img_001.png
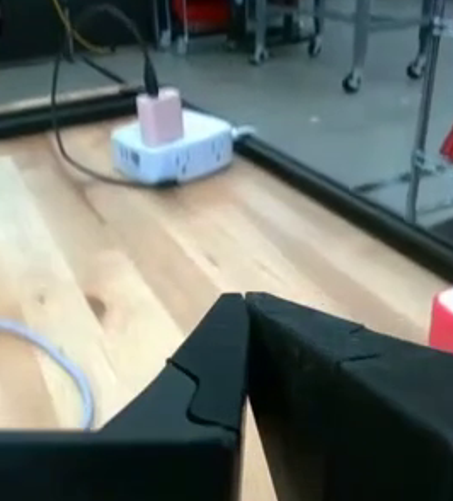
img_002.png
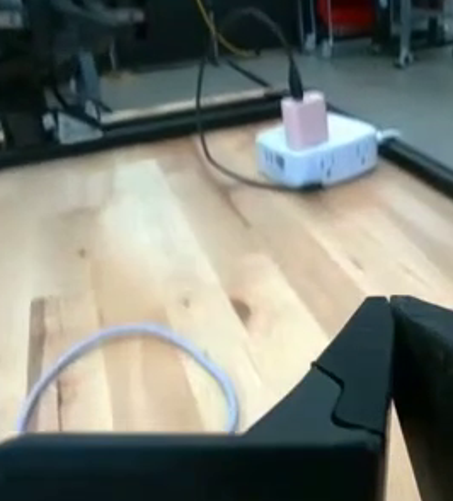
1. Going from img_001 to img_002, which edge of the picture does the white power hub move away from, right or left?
left
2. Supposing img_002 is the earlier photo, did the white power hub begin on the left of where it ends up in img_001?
no
